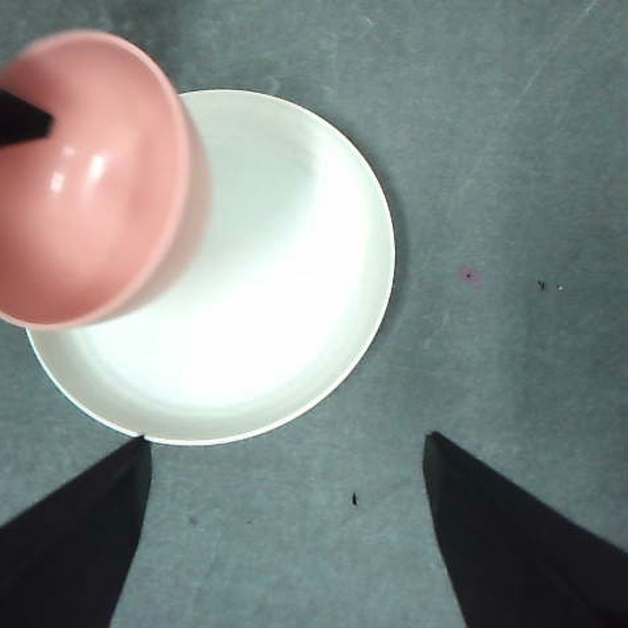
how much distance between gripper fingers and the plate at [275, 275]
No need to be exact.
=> 21 cm.
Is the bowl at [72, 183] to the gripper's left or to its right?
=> Left.
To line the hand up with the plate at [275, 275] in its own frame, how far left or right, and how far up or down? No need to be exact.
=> Left 1 cm and down 3 cm.
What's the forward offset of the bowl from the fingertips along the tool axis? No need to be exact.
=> 17 cm.
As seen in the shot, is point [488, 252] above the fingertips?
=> Yes.
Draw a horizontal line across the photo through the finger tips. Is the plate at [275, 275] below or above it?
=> Above.
